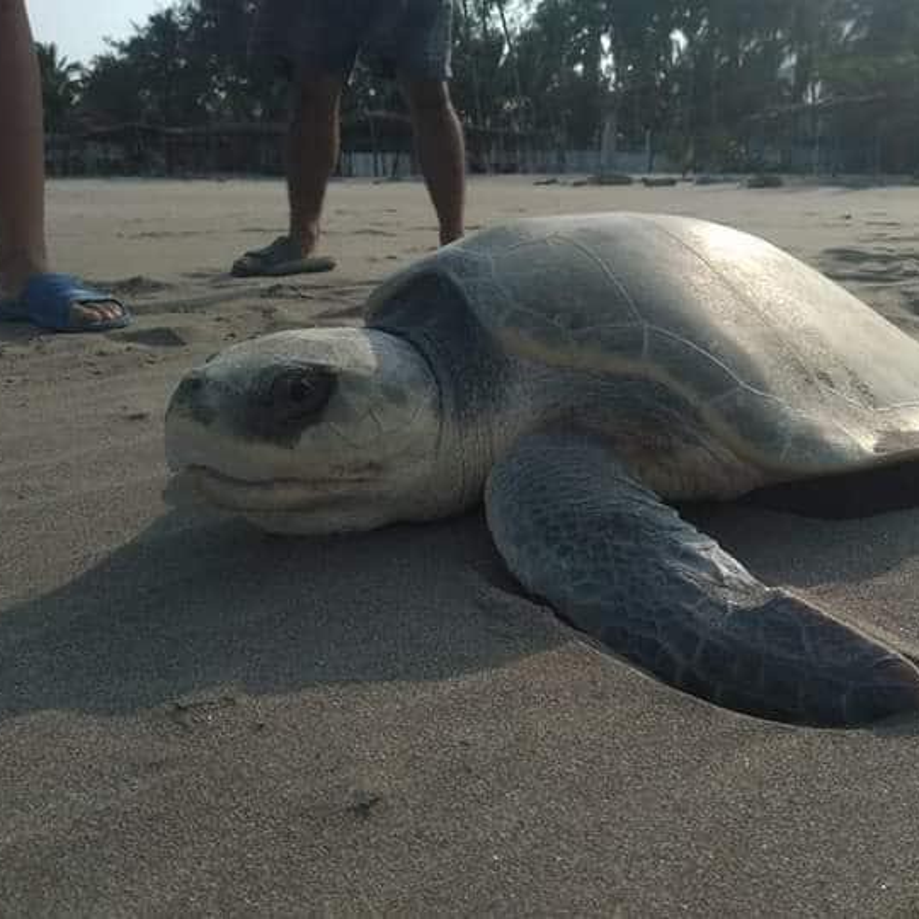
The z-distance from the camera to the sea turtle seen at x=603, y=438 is 1.3 meters.
